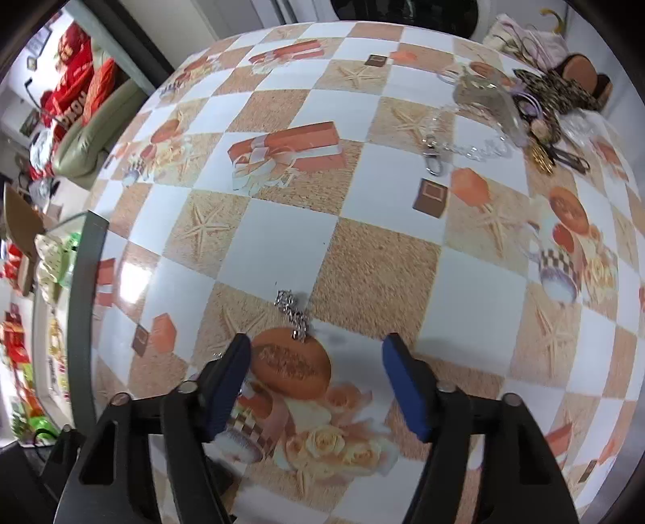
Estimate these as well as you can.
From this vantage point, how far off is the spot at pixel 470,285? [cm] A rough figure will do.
13
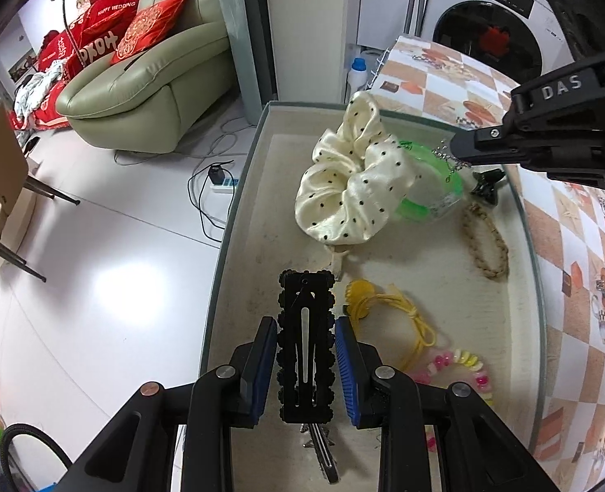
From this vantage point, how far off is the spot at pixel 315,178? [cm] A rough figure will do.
16
